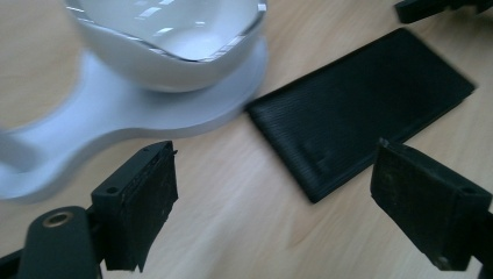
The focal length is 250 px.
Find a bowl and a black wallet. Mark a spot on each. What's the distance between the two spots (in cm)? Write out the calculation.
Bowl: pixel (173, 43), depth ≈ 23.5 cm
Black wallet: pixel (373, 95), depth ≈ 21.6 cm
Offset across the image ≈ 18.5 cm
Depth offset = 23.5 - 21.6 = 1.9 cm
Distance = √(offset across the image² + depth offset²) = √(18.5² + 1.9²) = 18.6 cm
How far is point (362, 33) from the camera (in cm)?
27.5
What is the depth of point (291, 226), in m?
0.179
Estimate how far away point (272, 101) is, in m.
0.208
